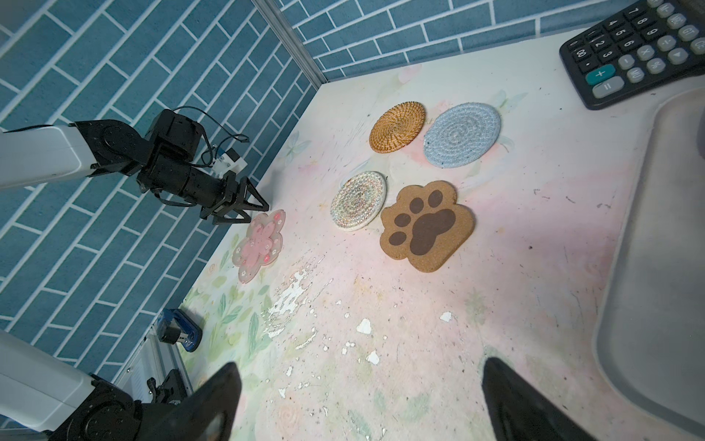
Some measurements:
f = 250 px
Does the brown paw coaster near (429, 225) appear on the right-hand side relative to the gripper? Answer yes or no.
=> Yes
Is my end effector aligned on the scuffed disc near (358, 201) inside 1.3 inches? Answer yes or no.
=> No
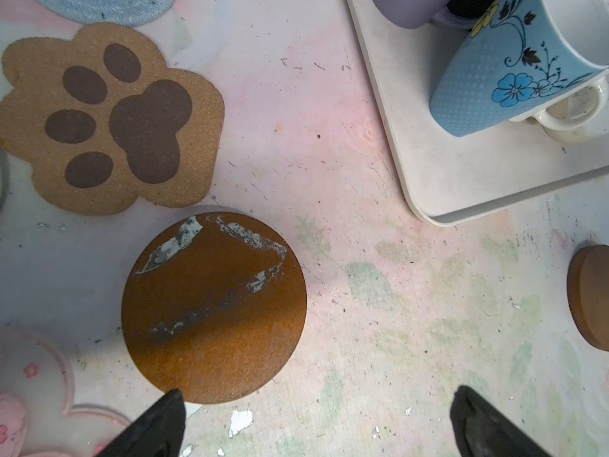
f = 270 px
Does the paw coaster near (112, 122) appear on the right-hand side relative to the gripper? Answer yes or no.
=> No
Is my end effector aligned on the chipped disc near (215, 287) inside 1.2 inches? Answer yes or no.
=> No
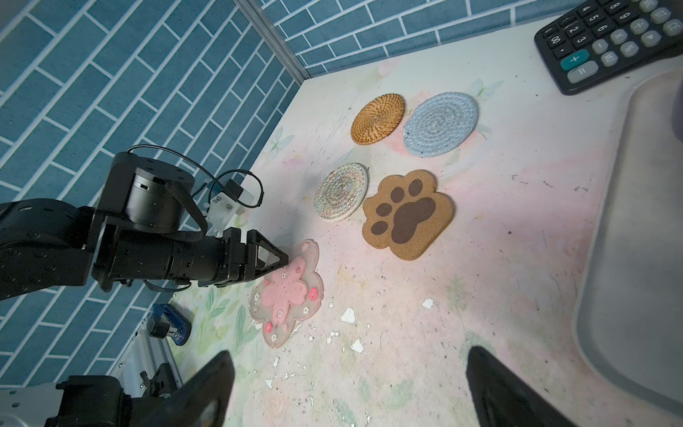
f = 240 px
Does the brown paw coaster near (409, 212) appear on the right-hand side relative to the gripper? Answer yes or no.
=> Yes
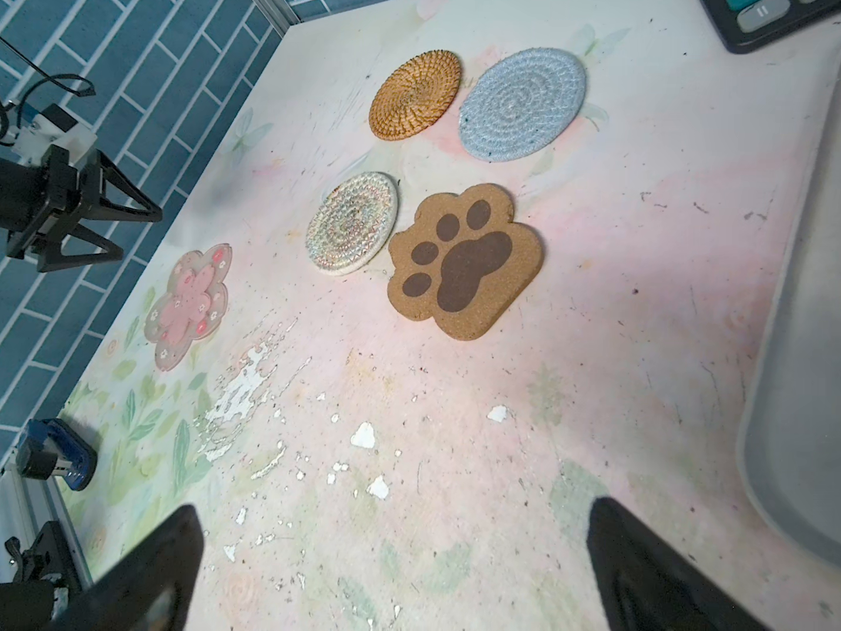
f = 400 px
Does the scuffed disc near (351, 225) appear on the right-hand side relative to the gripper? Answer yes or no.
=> No
